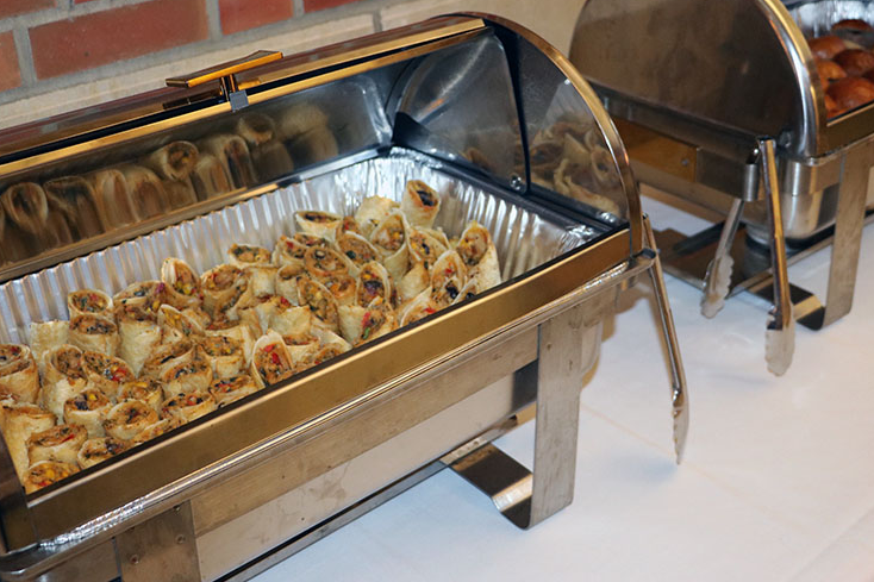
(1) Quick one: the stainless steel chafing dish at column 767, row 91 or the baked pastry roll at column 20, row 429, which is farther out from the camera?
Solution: The stainless steel chafing dish.
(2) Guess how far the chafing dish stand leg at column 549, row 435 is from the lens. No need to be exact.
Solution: Roughly 1.3 meters.
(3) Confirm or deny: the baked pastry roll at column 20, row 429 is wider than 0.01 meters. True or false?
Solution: True.
